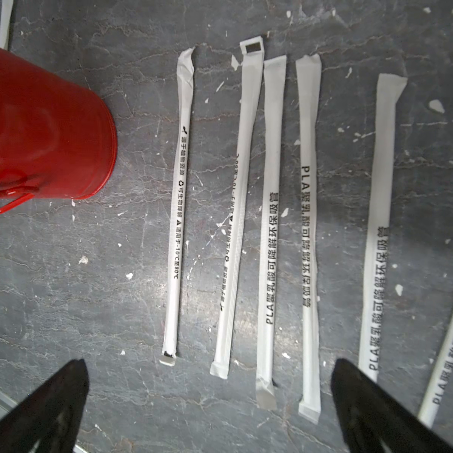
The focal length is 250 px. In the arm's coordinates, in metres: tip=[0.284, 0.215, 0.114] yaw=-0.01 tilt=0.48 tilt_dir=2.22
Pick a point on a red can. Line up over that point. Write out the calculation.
Red can: pixel (21, 129)
Where the gripper would land: (256, 286)
Offset right in the image ≈ -0.122 m
Offset up in the image ≈ 0.096 m
Image right, in the arm's axes = (cos(yaw), sin(yaw)) = (cos(-0.01), sin(-0.01)) = (1.000, -0.010)
Image up, in the arm's axes = (-sin(yaw), cos(yaw)) = (0.010, 1.000)
Move = offset right × image right + offset up × image up = -0.122 × (1.000, -0.010) + 0.096 × (0.010, 1.000) = (-0.121, 0.097) m
New position = tip + move = (0.284, 0.215) + (-0.121, 0.097) = (0.163, 0.312) m
Length of the move = √((-0.121)² + 0.097²) = 0.155 m
Lined up to begin with (within 0.02 m)? 0.155 ≥ 0.02, so no
